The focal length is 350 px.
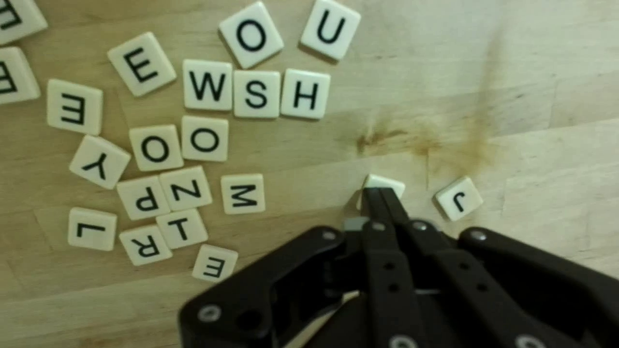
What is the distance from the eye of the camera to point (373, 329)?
0.237ft

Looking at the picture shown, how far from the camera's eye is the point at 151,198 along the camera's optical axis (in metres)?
0.16

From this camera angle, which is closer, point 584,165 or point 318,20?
point 318,20

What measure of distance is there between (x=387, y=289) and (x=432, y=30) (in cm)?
11.1

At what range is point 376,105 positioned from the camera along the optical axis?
157 mm

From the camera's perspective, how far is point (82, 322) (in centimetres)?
18.4

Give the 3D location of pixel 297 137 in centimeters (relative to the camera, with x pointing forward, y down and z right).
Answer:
(15.8, -1.7, -0.7)

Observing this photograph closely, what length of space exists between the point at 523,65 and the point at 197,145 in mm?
147

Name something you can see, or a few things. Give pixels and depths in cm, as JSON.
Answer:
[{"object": "cream tile", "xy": [384, 181], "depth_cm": 17.1}]

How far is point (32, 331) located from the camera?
18.3cm

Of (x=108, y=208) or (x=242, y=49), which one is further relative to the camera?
(x=108, y=208)

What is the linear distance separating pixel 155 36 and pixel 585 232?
24.1 centimetres

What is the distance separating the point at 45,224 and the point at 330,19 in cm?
15.4

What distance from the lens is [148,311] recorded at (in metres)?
0.19

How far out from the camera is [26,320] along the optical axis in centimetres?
18.0

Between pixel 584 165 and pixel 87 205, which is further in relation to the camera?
pixel 584 165

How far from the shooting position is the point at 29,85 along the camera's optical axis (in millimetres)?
134

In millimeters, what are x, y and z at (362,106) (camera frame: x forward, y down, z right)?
(156, -30, 22)
